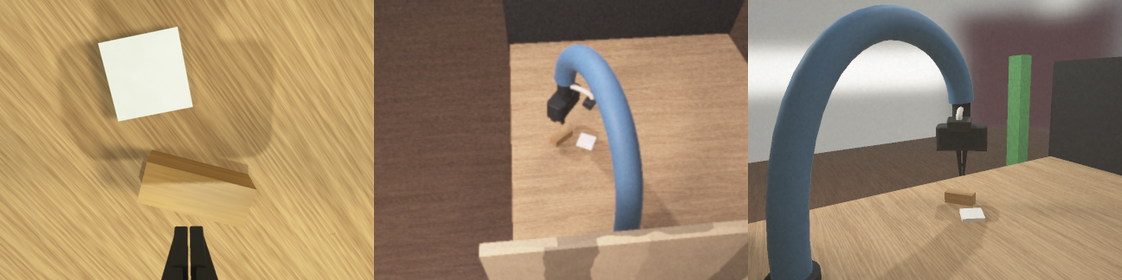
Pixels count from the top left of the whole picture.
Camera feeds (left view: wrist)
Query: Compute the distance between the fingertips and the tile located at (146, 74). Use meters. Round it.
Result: 0.11 metres
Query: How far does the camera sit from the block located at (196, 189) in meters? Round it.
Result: 0.21 metres
